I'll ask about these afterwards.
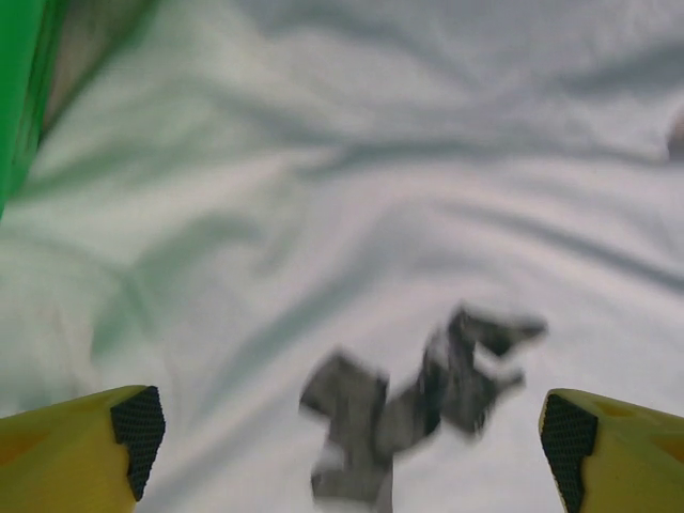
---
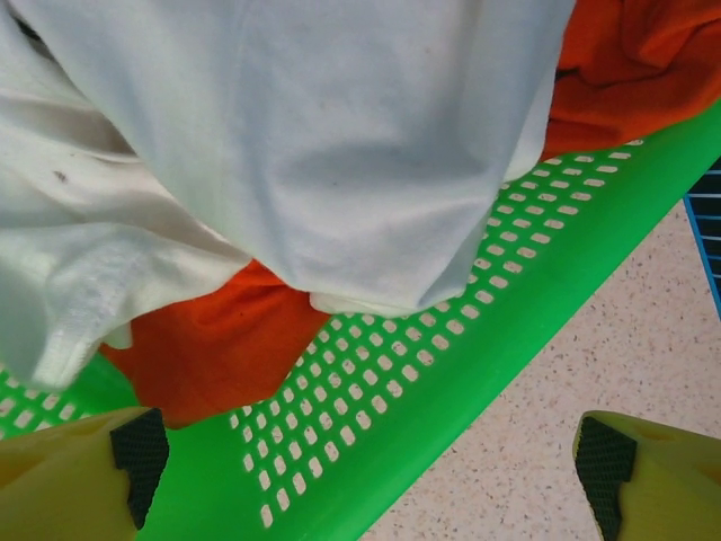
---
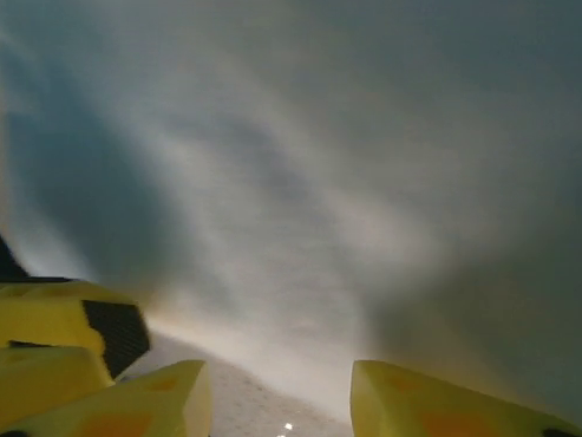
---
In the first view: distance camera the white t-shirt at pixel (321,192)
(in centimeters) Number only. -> 19.2
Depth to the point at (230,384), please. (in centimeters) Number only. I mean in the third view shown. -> 30.0
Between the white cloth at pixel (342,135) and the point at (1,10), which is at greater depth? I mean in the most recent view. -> point at (1,10)
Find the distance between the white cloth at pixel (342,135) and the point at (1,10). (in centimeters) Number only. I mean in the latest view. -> 18.1
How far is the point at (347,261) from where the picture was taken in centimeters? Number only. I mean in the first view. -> 20.1
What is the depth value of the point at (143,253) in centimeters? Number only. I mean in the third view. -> 26.1
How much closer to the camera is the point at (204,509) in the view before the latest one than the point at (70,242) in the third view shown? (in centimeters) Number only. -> 20.9
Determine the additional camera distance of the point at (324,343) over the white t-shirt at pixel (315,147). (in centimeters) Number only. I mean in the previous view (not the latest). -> 5.5
